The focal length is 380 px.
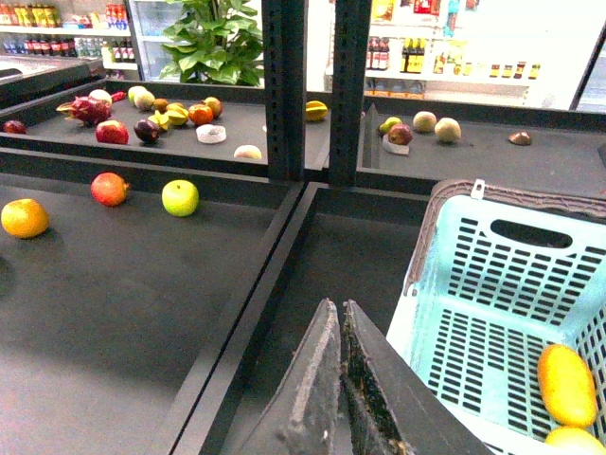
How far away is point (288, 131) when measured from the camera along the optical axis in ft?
2.779

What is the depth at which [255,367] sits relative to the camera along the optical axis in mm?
544

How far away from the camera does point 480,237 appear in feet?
1.860

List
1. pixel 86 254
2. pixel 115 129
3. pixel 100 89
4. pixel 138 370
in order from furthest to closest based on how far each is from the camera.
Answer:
pixel 100 89
pixel 115 129
pixel 86 254
pixel 138 370

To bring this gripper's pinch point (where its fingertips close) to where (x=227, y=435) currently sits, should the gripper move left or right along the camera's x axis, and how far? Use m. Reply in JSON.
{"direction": "left", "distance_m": 0.101}

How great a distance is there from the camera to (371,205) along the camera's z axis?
2.837ft

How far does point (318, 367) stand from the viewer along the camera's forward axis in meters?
0.071

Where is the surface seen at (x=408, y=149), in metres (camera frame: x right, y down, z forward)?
(0.352, -0.276, 1.254)

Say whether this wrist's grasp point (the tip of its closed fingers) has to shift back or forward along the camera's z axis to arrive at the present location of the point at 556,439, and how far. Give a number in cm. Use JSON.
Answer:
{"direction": "forward", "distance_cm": 31.1}

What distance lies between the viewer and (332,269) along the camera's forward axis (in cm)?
72.8

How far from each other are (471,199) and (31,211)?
0.859 meters

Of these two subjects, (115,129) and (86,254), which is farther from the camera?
(115,129)

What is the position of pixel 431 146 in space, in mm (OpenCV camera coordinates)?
(433, -289, 1268)

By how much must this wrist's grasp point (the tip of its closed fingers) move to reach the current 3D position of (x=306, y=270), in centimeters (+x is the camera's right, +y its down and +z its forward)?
(-0.2, 5.2, 62.8)

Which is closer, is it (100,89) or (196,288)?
(196,288)

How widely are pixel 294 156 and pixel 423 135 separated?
2.259ft

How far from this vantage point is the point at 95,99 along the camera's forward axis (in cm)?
143.4

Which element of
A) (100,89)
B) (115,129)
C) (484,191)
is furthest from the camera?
(100,89)

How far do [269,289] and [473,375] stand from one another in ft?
1.055

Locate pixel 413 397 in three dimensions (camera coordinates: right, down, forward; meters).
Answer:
(0.018, 0.027, 0.062)

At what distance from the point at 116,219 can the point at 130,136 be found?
56.8 centimetres

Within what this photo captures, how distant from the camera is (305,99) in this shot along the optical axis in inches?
33.09

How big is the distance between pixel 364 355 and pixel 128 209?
0.956 meters

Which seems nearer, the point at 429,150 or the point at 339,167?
the point at 339,167

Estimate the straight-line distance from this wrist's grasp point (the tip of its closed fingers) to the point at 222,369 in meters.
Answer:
0.416

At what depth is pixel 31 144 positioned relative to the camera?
3.631ft

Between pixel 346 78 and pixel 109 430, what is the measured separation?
2.339 ft
